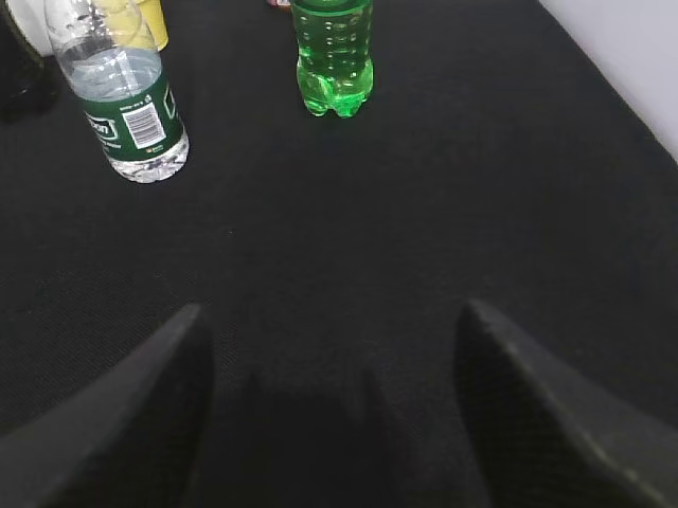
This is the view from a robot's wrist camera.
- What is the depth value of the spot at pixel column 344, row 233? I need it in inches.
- About 13.2 in.
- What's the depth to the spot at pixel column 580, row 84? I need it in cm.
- About 43.0 cm.
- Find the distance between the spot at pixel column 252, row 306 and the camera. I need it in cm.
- About 30.3 cm.
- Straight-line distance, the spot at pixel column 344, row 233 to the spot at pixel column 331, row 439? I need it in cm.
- About 12.8 cm.
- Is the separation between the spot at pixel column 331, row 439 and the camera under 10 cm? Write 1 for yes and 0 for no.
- 0
